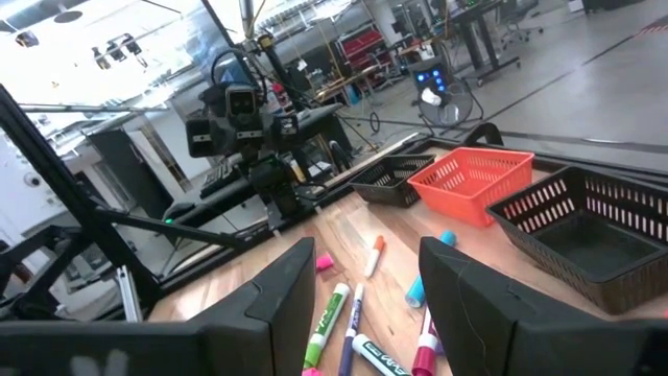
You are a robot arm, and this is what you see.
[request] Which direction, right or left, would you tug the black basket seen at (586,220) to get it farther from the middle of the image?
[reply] right
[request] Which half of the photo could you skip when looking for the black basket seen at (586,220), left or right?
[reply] left
